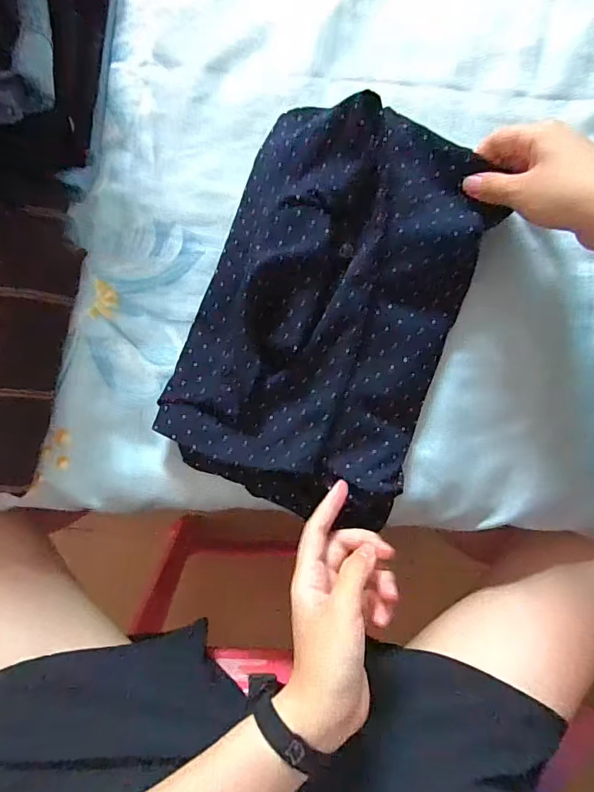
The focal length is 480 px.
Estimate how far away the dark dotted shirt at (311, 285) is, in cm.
36.4
